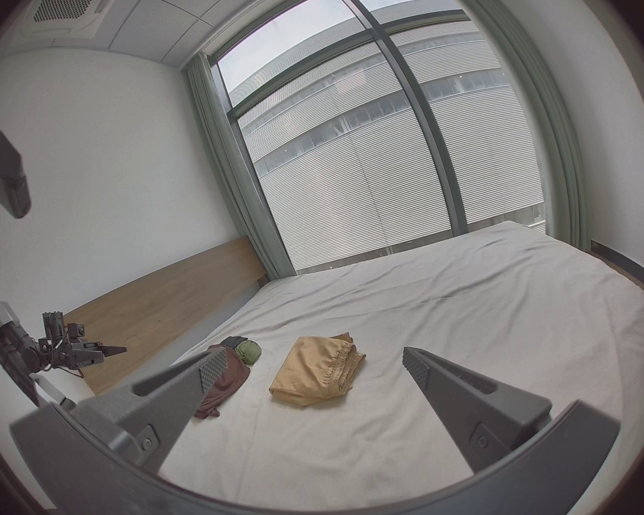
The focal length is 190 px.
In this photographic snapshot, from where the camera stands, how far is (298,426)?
0.366 metres

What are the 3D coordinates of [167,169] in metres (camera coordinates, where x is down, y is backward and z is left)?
(-0.658, -1.078, 1.152)

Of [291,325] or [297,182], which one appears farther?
[297,182]

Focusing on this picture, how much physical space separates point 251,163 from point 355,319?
157.5 cm

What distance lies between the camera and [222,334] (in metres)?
0.935

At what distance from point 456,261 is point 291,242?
126.2 cm

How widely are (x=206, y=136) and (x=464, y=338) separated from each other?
220.3 centimetres

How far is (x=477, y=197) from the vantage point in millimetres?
1046

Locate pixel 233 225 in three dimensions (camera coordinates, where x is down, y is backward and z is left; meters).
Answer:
(-0.285, -1.605, 0.801)

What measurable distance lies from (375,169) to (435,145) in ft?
1.477

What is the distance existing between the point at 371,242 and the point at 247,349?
1138 millimetres

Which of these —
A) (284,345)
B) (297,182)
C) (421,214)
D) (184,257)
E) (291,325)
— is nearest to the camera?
(284,345)

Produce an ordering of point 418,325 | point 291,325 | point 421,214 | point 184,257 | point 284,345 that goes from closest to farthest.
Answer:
point 418,325, point 284,345, point 291,325, point 184,257, point 421,214

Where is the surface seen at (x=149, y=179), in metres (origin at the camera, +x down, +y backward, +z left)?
(-0.529, -0.940, 1.174)

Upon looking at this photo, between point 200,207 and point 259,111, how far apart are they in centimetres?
99.9

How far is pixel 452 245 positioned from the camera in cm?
101.6

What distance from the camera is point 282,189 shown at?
1.545 metres

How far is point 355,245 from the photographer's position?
150.2cm

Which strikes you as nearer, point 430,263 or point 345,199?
point 430,263

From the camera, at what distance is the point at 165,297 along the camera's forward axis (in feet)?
2.853

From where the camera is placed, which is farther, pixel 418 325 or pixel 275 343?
pixel 275 343

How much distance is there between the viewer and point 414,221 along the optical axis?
131.9 centimetres

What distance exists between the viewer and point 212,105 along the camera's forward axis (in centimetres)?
125.2
